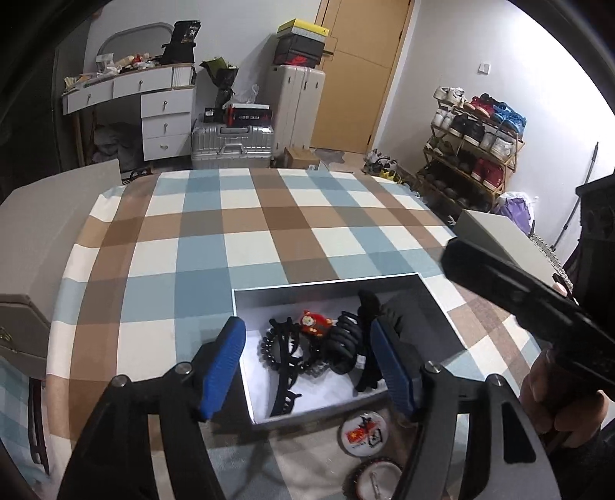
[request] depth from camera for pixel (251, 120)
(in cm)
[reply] 110.4 centimetres.
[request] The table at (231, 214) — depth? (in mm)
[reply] 338 millimetres.
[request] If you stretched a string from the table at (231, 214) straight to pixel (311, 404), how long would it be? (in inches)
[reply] 11.0 inches.
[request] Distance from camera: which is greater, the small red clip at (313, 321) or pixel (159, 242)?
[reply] Pixel (159, 242).
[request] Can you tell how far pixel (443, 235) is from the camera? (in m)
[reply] 0.438 metres.
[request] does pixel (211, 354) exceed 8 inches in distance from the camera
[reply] No.
